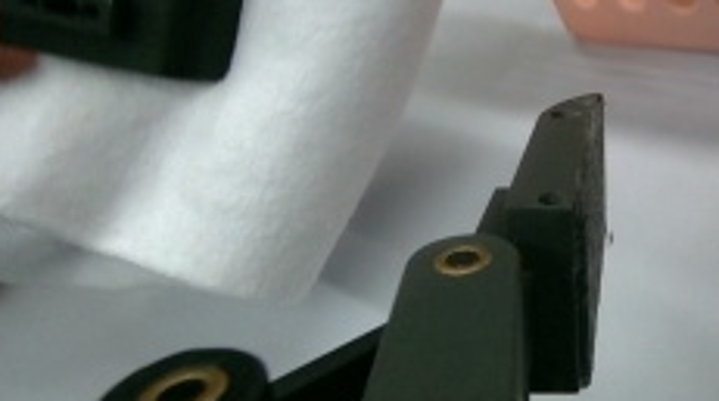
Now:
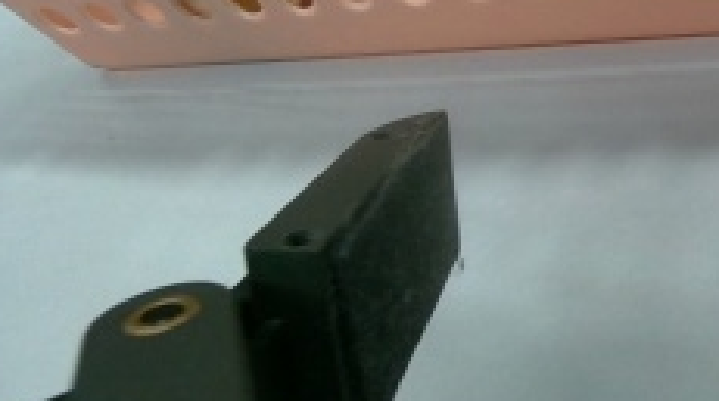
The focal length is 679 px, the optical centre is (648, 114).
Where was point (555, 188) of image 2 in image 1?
out of view
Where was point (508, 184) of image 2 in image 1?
out of view
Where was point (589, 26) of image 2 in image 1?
out of view
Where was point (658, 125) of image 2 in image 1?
out of view
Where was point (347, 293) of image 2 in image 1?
on the gripper
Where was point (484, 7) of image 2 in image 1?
out of view
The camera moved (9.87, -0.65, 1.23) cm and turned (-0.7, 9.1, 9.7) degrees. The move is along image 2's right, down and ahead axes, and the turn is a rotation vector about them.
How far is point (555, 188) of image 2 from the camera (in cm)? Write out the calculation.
In image 1: out of view, so can't triangulate
Depth ≈ 13.2 cm
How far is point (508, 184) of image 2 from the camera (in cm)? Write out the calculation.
In image 1: out of view, so can't triangulate
Depth ≈ 13.5 cm
